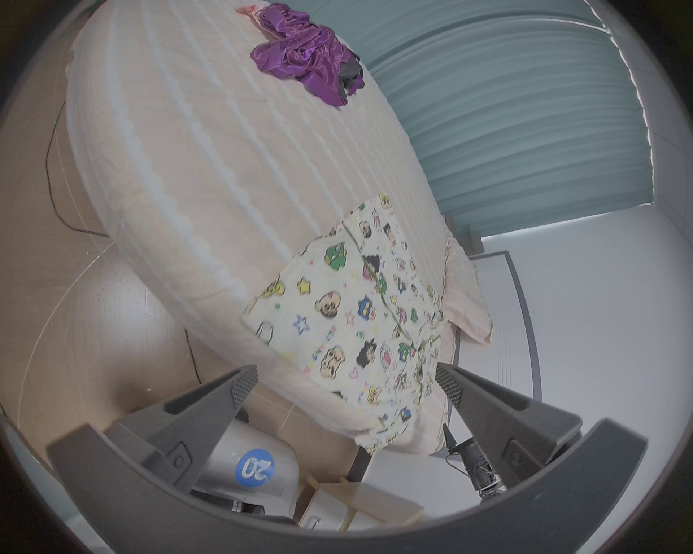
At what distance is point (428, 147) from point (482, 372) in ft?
5.231

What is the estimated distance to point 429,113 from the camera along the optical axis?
3.444ft

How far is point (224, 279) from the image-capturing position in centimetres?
17.0

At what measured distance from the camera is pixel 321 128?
1.086 feet

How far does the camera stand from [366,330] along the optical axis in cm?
32.9

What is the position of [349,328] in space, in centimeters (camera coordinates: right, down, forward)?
(0.8, 8.3, 29.7)

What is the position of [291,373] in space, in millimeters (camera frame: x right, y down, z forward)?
(-66, 119, 211)

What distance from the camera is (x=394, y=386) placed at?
1.245ft

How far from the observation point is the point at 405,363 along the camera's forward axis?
423mm

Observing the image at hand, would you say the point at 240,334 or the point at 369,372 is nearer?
the point at 240,334

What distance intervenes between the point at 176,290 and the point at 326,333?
0.620 ft

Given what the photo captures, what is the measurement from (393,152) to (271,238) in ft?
2.382

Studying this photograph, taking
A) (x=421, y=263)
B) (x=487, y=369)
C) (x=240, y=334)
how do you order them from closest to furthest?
1. (x=240, y=334)
2. (x=421, y=263)
3. (x=487, y=369)

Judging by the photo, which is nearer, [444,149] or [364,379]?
[364,379]

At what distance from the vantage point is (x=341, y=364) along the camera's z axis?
0.272 m

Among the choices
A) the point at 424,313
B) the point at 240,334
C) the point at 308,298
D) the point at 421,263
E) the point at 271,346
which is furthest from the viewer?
the point at 421,263

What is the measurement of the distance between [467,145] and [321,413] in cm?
179.3

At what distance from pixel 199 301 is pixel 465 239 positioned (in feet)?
6.410

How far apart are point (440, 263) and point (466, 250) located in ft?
2.838

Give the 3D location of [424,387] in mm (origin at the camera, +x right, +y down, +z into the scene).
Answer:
(226, 313, 460)

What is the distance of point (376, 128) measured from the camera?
59.7cm

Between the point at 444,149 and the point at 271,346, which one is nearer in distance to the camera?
the point at 271,346

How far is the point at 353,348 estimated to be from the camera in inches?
11.62
